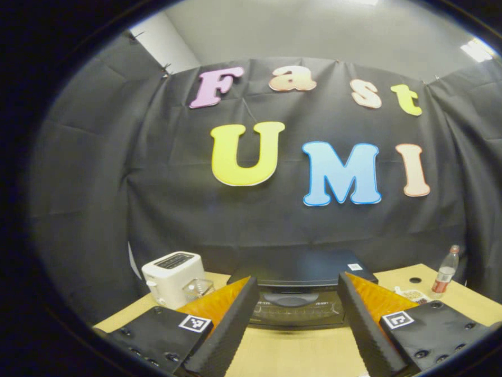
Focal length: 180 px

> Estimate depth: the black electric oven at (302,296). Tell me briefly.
31.2 centimetres, roughly.
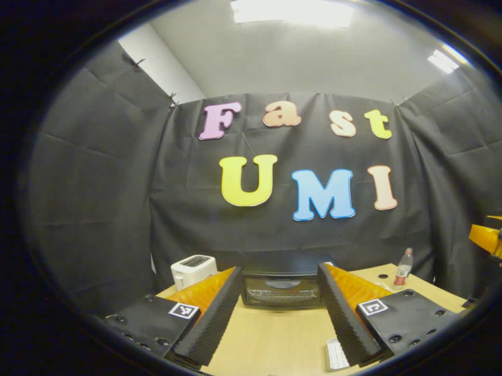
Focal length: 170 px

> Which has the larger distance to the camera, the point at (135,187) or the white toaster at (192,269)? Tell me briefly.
That's the point at (135,187).
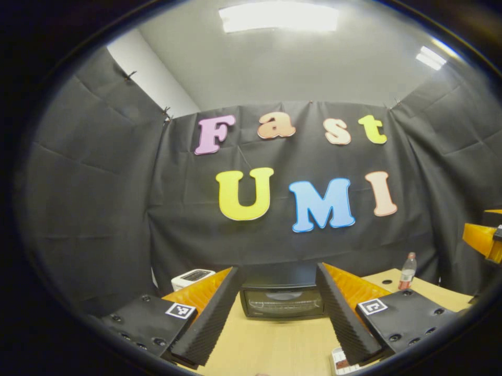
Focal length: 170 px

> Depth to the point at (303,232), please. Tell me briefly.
About 86.1 centimetres.
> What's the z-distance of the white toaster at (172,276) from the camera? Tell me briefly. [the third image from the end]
That's 43.9 centimetres.
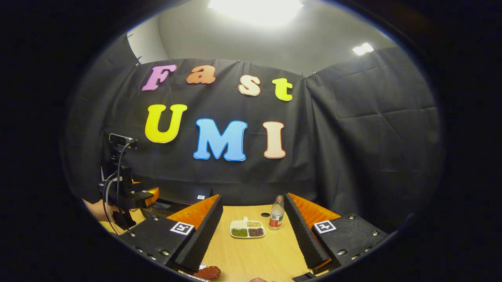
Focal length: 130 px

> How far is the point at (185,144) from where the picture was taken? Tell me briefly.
Its depth is about 73.3 centimetres.
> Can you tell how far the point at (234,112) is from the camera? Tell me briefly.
Its depth is about 83.8 centimetres.
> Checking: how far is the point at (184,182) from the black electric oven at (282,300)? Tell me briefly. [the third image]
Around 96.5 centimetres.
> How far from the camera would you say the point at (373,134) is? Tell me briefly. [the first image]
It's about 71.6 centimetres away.
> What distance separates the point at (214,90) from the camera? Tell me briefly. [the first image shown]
95.7 centimetres or so.
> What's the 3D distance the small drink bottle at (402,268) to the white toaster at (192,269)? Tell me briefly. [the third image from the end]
About 87.6 centimetres apart.
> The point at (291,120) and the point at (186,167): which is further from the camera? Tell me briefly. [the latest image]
The point at (291,120), I'd say.
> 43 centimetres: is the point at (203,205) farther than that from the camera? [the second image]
yes
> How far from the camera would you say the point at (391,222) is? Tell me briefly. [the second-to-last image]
Its depth is about 74.5 centimetres.
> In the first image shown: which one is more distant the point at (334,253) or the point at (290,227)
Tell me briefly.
The more distant is the point at (290,227).
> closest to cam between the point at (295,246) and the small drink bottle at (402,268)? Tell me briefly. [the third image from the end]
The nearer one is the small drink bottle at (402,268).
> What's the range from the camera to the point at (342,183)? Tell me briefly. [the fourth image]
Estimated at 65.4 centimetres.
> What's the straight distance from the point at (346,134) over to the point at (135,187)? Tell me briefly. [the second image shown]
Best guess: 144.6 centimetres.
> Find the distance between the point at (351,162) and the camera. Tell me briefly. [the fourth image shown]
About 63.8 centimetres.
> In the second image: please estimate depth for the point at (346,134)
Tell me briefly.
The depth is 97.8 centimetres.
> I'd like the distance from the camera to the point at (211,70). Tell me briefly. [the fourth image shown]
85.3 centimetres.
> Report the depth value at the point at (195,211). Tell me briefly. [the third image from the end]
Maybe 97.9 centimetres.
